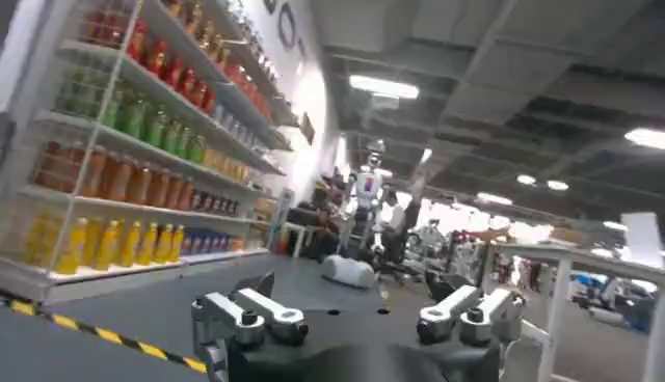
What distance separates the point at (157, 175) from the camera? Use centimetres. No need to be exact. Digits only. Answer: 193
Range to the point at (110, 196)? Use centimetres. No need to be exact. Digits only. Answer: 161
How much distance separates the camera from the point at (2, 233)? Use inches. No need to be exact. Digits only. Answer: 55
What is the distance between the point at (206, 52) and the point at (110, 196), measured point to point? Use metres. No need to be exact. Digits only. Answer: 0.94
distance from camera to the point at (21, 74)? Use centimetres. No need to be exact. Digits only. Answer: 137
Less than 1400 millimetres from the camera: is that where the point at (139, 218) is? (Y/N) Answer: N
